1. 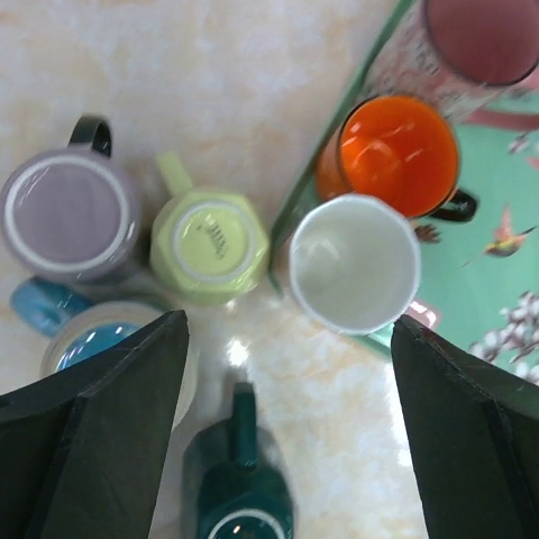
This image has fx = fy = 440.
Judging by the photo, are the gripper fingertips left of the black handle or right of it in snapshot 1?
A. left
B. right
A
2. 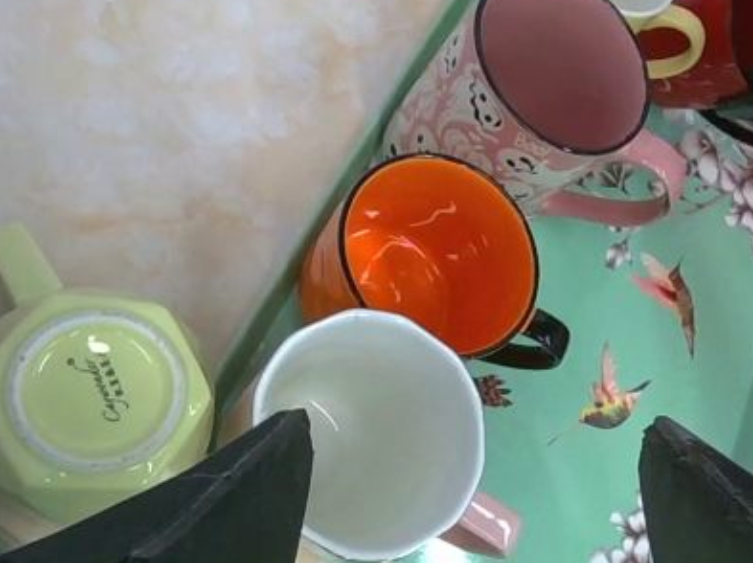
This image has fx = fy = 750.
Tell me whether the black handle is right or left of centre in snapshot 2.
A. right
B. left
A
